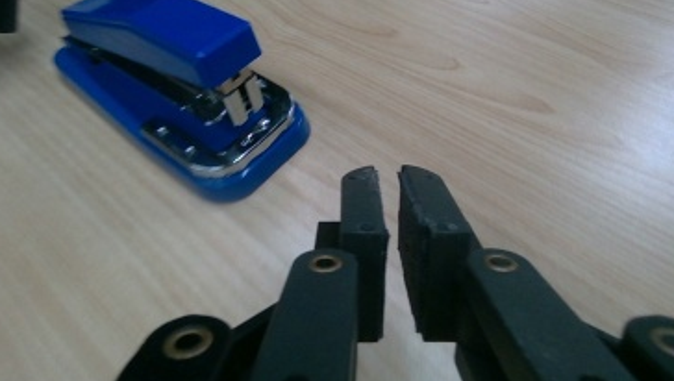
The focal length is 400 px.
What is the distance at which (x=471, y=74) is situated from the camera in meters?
0.197

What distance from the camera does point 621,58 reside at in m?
0.198

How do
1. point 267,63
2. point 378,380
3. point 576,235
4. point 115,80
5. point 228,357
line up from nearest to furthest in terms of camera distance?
point 228,357
point 378,380
point 576,235
point 115,80
point 267,63

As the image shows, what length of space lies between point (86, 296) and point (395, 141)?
0.131 m

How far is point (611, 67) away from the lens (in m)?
0.194

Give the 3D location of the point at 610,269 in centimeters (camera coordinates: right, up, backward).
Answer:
(9.7, -2.8, -13.8)

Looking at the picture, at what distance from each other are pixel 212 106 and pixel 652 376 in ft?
0.497

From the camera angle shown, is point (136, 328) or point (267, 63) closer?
point (136, 328)

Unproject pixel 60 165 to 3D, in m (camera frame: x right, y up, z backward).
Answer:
(-0.119, 0.011, -0.178)

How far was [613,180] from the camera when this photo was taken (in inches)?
6.22

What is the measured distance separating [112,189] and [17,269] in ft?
0.136

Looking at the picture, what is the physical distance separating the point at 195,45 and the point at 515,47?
0.539 ft

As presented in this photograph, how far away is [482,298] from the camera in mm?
64

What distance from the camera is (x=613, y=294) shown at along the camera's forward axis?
13.3 centimetres

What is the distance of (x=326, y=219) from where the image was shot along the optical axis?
15.5cm

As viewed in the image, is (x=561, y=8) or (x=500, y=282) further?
(x=561, y=8)

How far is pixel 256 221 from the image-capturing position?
0.515 feet

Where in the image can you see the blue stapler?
(173, 78)
